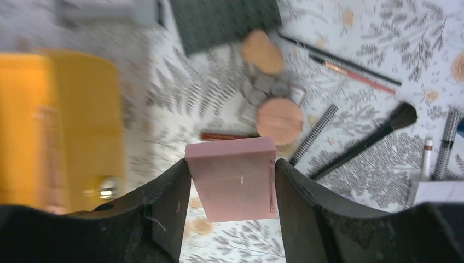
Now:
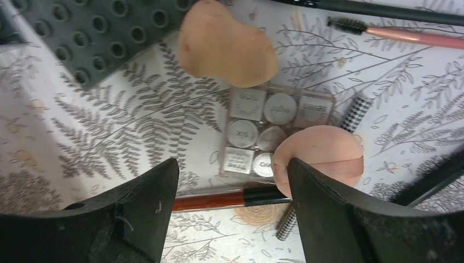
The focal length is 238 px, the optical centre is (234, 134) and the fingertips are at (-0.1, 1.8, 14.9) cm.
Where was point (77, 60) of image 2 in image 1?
[189, 40]
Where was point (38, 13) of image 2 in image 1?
[181, 15]
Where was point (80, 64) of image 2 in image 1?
[190, 42]
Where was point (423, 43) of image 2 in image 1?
[349, 76]
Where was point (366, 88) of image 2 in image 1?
[322, 92]
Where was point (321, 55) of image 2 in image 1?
[304, 71]
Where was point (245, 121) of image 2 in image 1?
[261, 91]
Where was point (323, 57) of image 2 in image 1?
[305, 72]
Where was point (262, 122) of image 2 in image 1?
[269, 94]
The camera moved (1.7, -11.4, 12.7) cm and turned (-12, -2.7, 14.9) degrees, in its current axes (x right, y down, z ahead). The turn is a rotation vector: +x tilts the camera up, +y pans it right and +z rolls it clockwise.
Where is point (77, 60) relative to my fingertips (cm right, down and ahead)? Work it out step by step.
In image 1: (189, 40)
Lens distortion: small
Corrected for the turn = (189, 40) rotated by (12, 2.7, -14.9) degrees = (165, -6)
Disparity in x = 165 - 77 = 88 px
Pixels from centre = 165 - 234 = -69 px
Depth = (focal length · move right - pixels from centre · move ahead) / disparity = (238 · 1.7 - (-69) · 12.7) / 88 = (404.6 - (-876.3)) / 88 = 1280.9 / 88 = 14.6 cm
Right of the camera ≈ -9.8 cm
Down from the camera ≈ -4.6 cm
Offset = (right, down, depth) - fingertips = (-9.8, -4.6, 14.6) - (-0.1, 1.8, 14.9) = (-9.7, -6.4, -0.3) cm
Between the fingers? no
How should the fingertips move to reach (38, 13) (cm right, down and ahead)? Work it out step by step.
In image 1: (181, 15)
Lens distortion: small
Corrected for the turn = (181, 15) rotated by (12, 2.7, -14.9) degrees = (147, -33)
Disparity in x = 147 - 38 = 109 px
Pixels from centre = 147 - 234 = -87 px
Depth = (focal length · move right - pixels from centre · move ahead) / disparity = (238 · 1.7 - (-87) · 12.7) / 109 = (404.6 - (-1104.9)) / 109 = 1509.5 / 109 = 13.8 cm
Right of the camera ≈ -11.6 cm
Down from the camera ≈ -7.1 cm
Offset = (right, down, depth) - fingertips = (-11.6, -7.1, 13.8) - (-0.1, 1.8, 14.9) = (-11.5, -8.9, -1.1) cm
Between the fingers? no
